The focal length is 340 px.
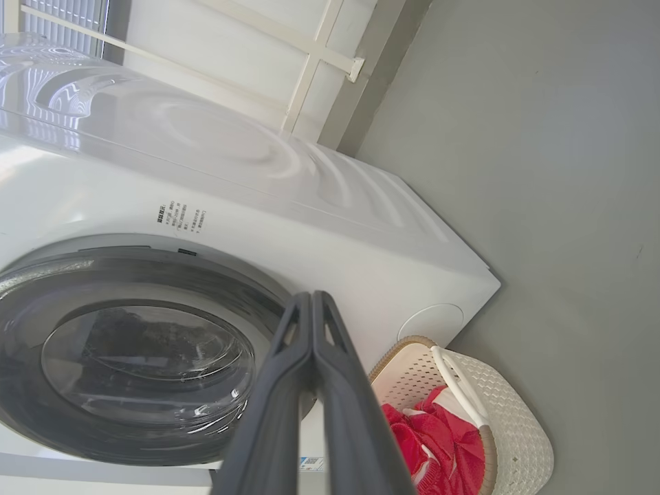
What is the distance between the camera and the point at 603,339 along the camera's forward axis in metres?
0.371

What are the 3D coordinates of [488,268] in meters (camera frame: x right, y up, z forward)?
(0.232, -0.031, 0.513)

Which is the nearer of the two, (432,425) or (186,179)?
(186,179)

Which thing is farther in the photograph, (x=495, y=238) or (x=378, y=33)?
(x=378, y=33)

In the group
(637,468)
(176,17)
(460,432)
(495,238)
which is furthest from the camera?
(176,17)

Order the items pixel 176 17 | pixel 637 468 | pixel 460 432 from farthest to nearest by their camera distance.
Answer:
pixel 176 17 → pixel 460 432 → pixel 637 468

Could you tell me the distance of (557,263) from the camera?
439mm

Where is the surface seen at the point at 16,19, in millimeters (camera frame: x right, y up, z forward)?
(-775, 568, 725)

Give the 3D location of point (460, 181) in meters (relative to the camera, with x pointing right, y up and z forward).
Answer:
(0.239, 0.122, 0.640)

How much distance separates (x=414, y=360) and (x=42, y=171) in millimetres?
500

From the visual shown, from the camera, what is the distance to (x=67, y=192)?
0.287 meters

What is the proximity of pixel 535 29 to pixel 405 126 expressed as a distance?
33.0 cm

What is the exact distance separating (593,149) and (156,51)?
41.04 inches

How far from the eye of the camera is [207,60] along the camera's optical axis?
3.092ft

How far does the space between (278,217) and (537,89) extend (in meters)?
0.466

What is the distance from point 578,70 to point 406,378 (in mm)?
496

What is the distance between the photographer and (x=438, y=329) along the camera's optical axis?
1.629 feet

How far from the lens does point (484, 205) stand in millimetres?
574

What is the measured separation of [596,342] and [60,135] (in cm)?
57.7

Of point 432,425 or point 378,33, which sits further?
point 378,33

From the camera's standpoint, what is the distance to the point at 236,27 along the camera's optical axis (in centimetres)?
91.4

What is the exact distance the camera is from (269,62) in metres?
0.983

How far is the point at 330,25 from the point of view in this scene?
0.939m
